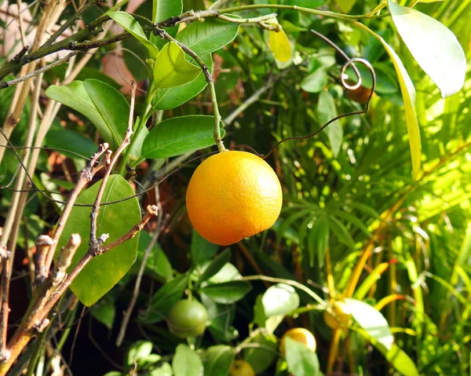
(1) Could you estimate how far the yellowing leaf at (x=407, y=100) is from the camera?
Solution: That's 19.3 inches.
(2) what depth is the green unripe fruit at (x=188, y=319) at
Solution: Depth: 33.1 inches.
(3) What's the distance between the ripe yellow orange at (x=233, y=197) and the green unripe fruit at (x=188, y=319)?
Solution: Around 14.8 inches.
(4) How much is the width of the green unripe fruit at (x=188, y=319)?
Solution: Maybe 1.7 inches.
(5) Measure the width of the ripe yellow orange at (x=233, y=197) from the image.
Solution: The ripe yellow orange at (x=233, y=197): about 2.5 inches.
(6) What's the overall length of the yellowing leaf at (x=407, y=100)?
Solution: It's 4.1 inches long.
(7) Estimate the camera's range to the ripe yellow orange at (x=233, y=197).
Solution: I'd say 19.6 inches.
